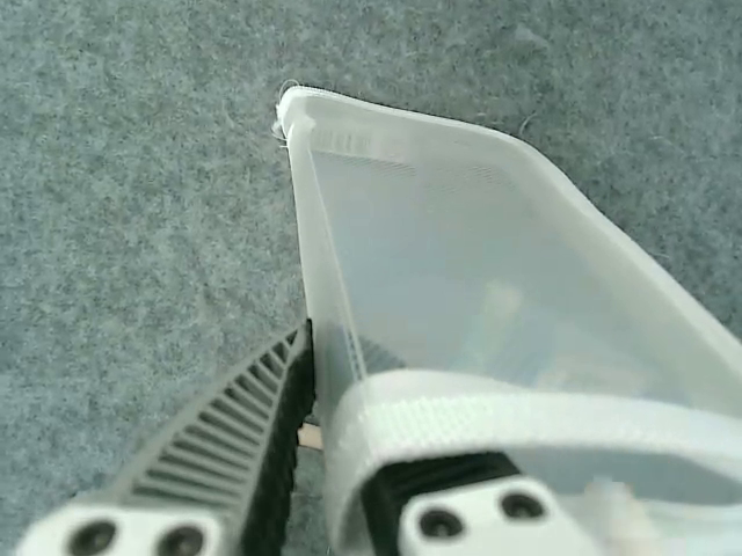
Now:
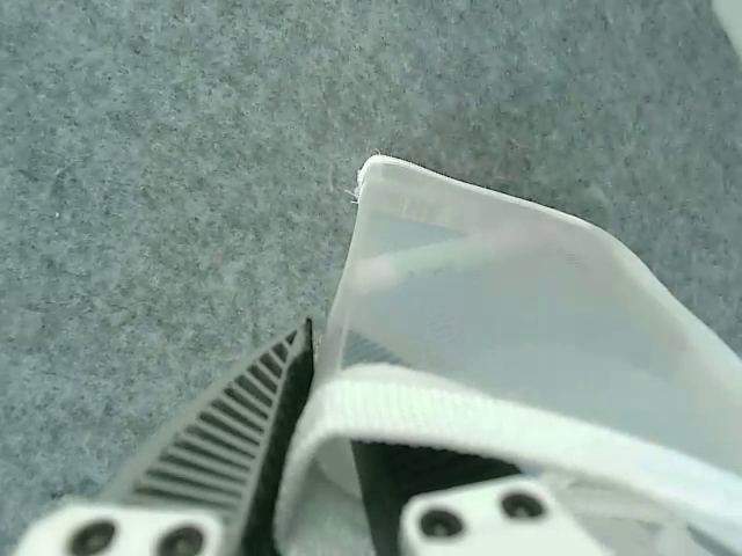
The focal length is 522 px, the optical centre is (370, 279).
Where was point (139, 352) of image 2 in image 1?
[102, 343]
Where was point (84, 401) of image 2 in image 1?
[67, 403]
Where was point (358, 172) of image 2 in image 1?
[259, 99]
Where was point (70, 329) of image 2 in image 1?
[29, 340]
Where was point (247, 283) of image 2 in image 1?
[182, 246]
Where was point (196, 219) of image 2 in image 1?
[108, 198]
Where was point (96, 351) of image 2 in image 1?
[62, 353]
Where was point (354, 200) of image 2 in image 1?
[261, 129]
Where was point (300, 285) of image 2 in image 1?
[235, 232]
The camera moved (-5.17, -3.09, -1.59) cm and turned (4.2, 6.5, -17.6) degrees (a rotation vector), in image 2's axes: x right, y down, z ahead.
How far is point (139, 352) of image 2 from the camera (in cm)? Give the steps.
Same point in image 1: (102, 343)
Lens distortion: small
Corrected for the turn = (102, 343) rotated by (-4.2, -6.5, 17.6) degrees = (7, 287)
Shift in x = 7 - 139 = -132 px
Pixels from centre = 7 - 370 = -363 px
Depth = (focal length * move right - pixels from centre * move ahead) / shift = (522 * (-5.17) - (-363) * (-1.59)) / (-132) = (-2698.74 - 577.17) / (-132) = -3275.91 / (-132) = 24.8 cm
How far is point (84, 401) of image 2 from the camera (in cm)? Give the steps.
Same point in image 1: (67, 403)
Lens distortion: small
Corrected for the turn = (67, 403) rotated by (-4.2, -6.5, 17.6) degrees = (-55, 338)
Shift in x = -55 - 84 = -139 px
Pixels from centre = -55 - 370 = -425 px
Depth = (focal length * move right - pixels from centre * move ahead) / shift = (522 * (-5.17) - (-425) * (-1.59)) / (-139) = (-2698.74 - 675.75) / (-139) = -3374.49 / (-139) = 24.3 cm
